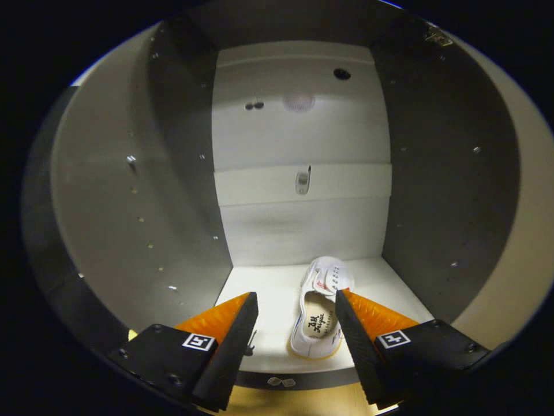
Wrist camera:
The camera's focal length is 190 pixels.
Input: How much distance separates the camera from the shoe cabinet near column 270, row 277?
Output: 35 cm
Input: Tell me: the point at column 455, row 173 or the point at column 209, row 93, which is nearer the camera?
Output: the point at column 455, row 173
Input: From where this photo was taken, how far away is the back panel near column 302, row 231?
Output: 37 cm
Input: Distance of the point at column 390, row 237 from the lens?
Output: 34 cm
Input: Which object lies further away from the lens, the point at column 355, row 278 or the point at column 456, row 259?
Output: the point at column 355, row 278
